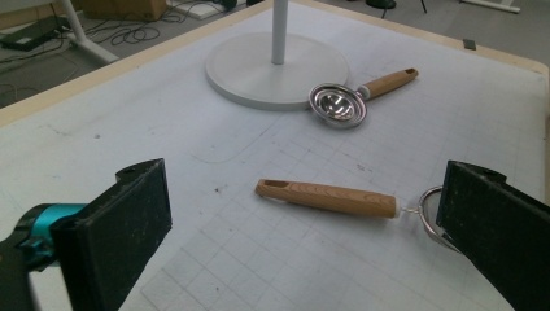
Which one is more distant from the lens: pixel (x=49, y=187) or pixel (x=234, y=60)?

pixel (x=234, y=60)

Which one is more distant from the lens: pixel (x=357, y=34) or pixel (x=519, y=204)?

pixel (x=357, y=34)

Which one is more distant from the lens: pixel (x=132, y=131) or pixel (x=356, y=235)?

pixel (x=132, y=131)

Camera-to-pixel (x=219, y=236) range (centimetres)? Digits only.

23

So how far is pixel (x=219, y=236) from pixel (x=234, y=60) (centimetres)? Digits only.

27

